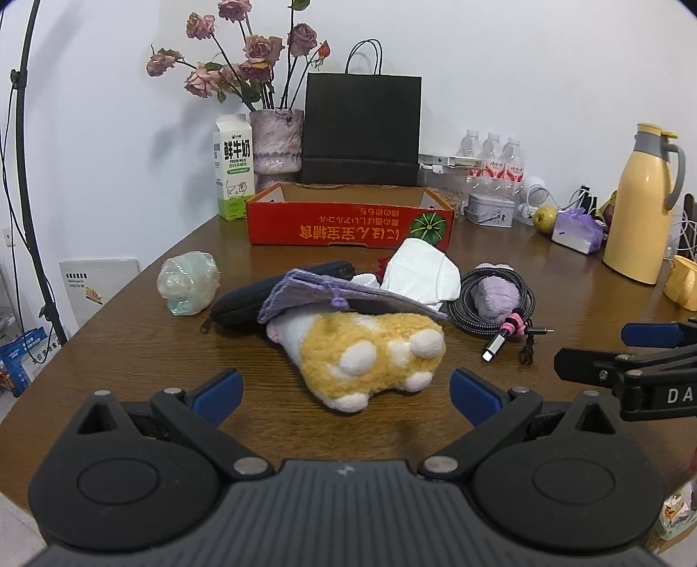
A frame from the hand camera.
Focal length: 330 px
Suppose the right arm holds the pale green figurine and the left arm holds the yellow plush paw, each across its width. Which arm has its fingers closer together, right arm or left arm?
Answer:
left arm
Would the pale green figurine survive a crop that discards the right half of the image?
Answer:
yes
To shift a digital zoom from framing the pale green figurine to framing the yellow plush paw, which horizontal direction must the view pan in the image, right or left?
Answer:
right
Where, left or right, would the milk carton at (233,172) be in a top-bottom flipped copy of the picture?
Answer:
left
